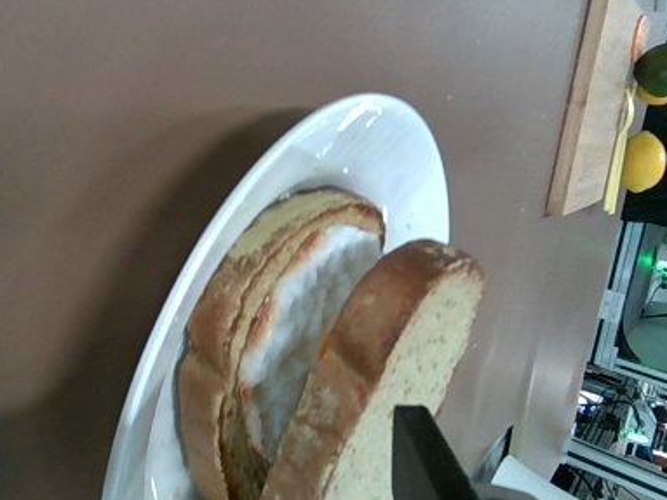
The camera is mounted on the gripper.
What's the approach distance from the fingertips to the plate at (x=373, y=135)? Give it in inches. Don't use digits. four inches
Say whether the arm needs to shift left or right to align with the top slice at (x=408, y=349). right
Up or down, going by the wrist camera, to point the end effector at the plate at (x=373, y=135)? up
